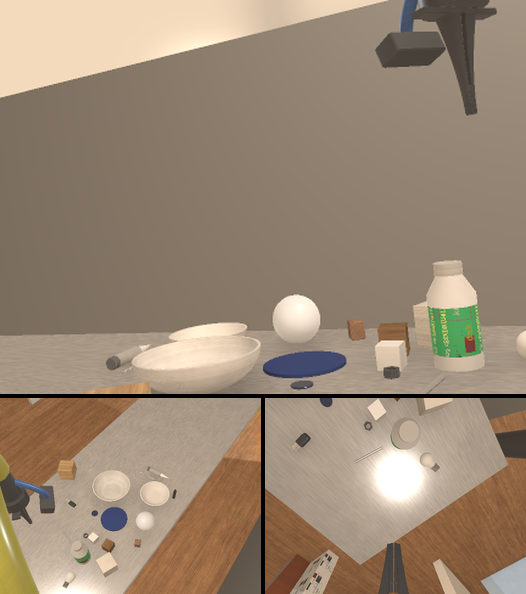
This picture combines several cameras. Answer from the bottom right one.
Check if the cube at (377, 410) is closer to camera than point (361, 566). Yes
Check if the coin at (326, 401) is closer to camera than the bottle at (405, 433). No
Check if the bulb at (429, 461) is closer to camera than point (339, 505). Yes
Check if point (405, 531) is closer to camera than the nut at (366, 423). No
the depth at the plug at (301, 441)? I'd estimate 28.1 centimeters.
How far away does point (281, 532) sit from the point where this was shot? Close to 119.3 centimeters.
